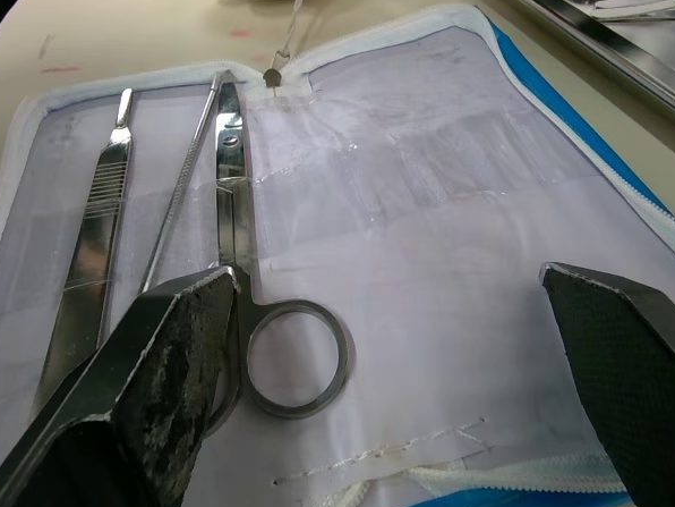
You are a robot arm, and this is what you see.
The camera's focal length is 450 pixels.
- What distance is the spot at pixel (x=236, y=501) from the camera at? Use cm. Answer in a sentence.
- Seen from the camera, the spot at pixel (x=236, y=501) lies at a depth of 7.7 centimetres.
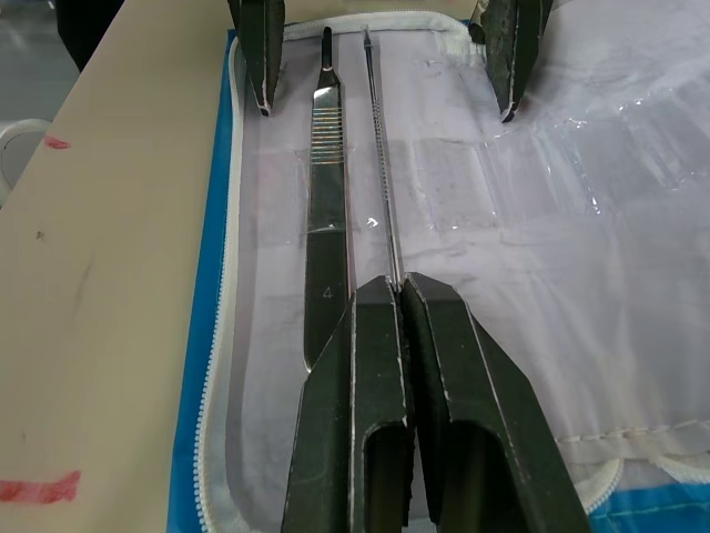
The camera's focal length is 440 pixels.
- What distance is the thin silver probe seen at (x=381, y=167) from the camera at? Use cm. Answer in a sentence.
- Seen from the camera, the thin silver probe seen at (x=381, y=167) lies at a depth of 12.6 centimetres.
